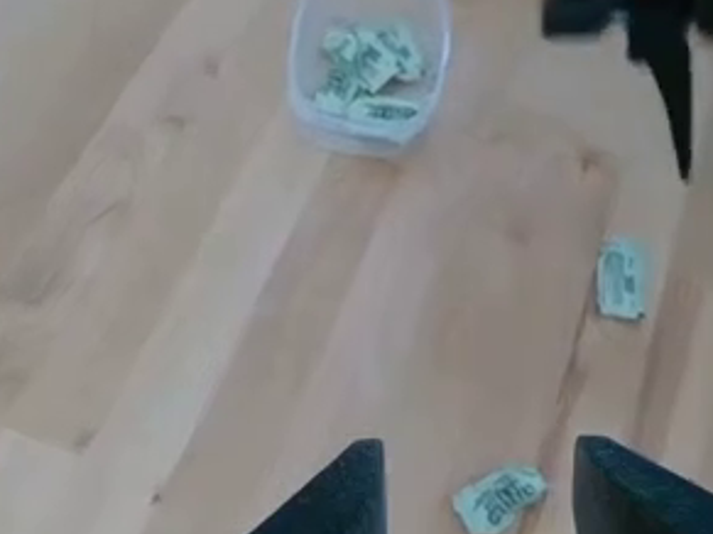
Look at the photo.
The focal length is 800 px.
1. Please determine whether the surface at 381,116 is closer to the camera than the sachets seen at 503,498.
No
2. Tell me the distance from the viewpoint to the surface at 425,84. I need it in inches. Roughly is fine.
21in
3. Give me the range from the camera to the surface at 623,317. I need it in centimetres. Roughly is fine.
49cm
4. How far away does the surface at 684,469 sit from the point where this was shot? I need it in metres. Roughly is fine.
0.45m
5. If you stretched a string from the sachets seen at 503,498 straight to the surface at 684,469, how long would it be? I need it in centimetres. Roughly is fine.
12cm
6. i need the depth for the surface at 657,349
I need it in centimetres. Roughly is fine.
49cm
